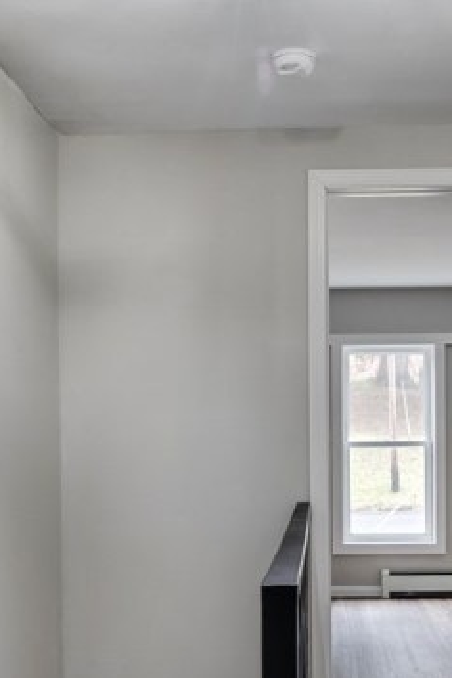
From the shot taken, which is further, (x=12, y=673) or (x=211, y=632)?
(x=211, y=632)

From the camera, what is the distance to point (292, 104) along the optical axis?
10.4 feet

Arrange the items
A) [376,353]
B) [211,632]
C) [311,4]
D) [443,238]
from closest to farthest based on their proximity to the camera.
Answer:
[311,4], [211,632], [443,238], [376,353]

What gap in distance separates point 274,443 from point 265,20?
1.49m

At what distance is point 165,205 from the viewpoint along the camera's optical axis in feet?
11.3

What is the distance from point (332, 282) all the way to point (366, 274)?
277mm

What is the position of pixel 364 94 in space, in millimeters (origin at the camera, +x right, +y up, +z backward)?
(464, 802, -3051)

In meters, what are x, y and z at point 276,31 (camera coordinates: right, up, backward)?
(0.15, 0.85, -2.60)

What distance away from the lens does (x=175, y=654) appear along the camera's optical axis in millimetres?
3289

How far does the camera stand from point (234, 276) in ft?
11.2

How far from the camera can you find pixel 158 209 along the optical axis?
3.46 meters

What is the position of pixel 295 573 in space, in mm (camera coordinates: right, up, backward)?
(125, -419, -1566)

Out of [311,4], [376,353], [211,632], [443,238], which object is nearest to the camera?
[311,4]

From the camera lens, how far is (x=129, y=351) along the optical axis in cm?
341

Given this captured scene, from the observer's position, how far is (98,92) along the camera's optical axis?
310cm

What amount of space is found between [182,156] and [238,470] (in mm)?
1193

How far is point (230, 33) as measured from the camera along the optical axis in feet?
8.61

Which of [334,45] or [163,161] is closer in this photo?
[334,45]

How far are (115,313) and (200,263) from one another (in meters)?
0.37

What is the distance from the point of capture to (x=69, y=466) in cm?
338

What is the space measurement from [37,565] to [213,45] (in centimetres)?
176

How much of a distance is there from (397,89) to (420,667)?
9.71ft

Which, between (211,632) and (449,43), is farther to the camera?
(211,632)
